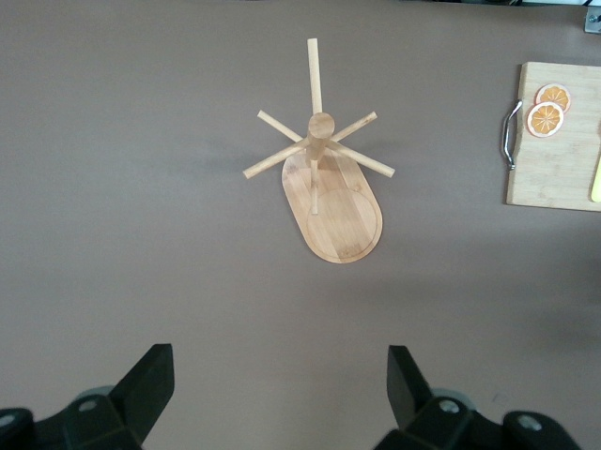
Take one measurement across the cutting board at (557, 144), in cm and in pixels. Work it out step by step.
Real span ~ 23.8 cm
Edges: (553, 207), (564, 64)
Span in pixels = sqrt((564 - 553)**2 + (207 - 64)**2) = 143 px
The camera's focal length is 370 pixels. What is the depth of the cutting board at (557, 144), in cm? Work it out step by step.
Distance from the camera = focal length * real span / span in pixels = 370 * 23.8 / 143 = 61.6 cm
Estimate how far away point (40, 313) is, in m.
0.636
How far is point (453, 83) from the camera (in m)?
0.615
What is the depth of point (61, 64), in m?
0.605
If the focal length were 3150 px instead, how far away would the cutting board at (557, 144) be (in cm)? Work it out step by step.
Distance from the camera = focal length * real span / span in pixels = 3150 * 23.8 / 143 = 524.3 cm
